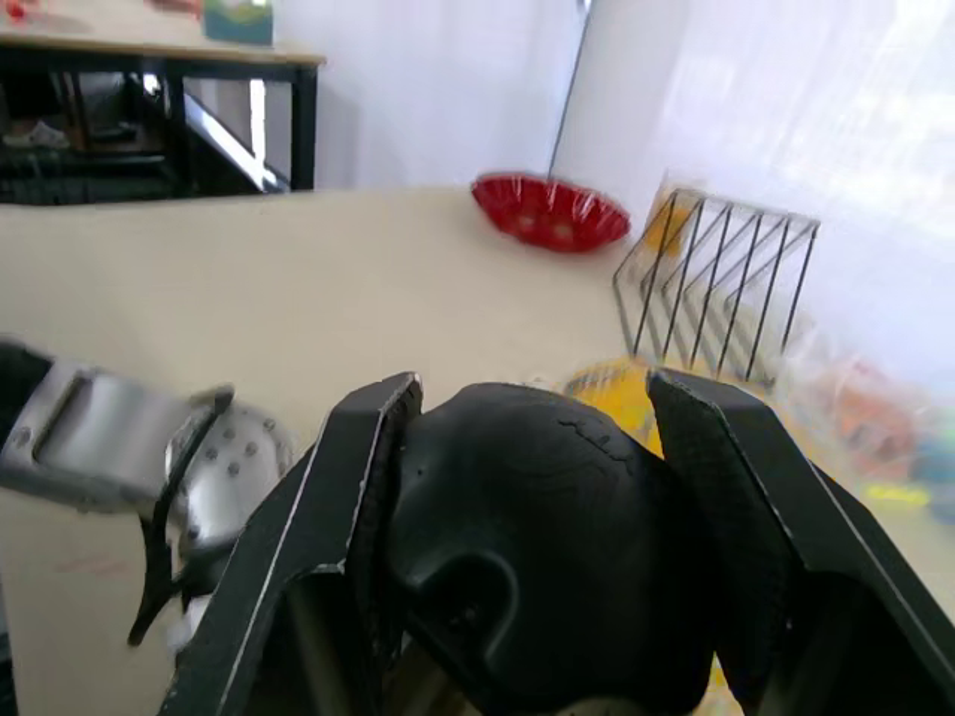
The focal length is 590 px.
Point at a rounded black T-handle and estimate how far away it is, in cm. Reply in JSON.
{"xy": [523, 554], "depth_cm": 6.3}
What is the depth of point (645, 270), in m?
0.822
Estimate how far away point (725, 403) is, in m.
0.075
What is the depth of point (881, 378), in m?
0.646
